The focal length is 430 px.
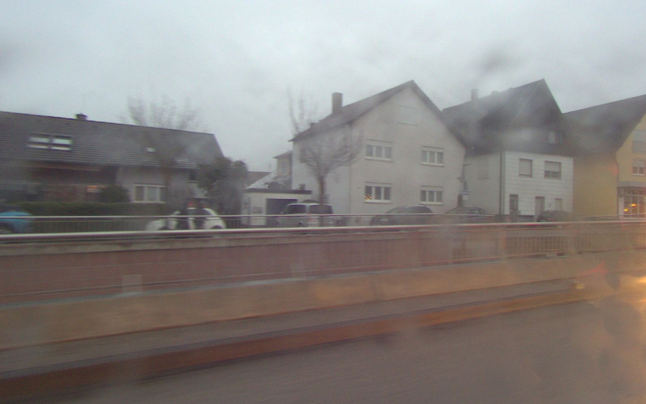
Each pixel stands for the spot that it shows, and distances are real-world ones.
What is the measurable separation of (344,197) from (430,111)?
926 centimetres

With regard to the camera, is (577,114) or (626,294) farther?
(577,114)

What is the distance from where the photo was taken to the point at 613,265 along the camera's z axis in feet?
28.5

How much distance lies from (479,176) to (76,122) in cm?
3358

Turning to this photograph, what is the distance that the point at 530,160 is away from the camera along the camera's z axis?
122ft

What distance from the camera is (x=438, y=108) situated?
102 ft

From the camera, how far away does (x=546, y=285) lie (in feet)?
23.9

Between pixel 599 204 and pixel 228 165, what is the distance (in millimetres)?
34934

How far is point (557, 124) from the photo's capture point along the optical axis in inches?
1504

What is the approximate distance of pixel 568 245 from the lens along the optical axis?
846 cm

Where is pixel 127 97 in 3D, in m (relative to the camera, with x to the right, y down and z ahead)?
(-6.24, -3.20, 14.00)

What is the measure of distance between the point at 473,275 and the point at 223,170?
84.1ft

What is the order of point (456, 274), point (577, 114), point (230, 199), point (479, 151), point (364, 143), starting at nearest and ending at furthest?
point (456, 274)
point (364, 143)
point (230, 199)
point (479, 151)
point (577, 114)

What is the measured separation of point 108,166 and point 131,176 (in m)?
2.20

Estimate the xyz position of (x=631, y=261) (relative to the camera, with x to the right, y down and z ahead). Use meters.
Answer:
(6.69, 1.23, 9.03)

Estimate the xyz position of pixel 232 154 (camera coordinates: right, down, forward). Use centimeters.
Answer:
(-659, -335, 3157)

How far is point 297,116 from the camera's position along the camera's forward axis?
19062 millimetres

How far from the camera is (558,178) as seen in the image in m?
38.7

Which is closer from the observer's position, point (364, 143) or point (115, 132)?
point (364, 143)

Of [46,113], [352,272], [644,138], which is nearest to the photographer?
[352,272]

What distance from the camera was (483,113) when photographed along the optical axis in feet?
132

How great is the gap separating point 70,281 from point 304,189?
20.7 meters

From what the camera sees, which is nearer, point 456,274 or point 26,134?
point 456,274
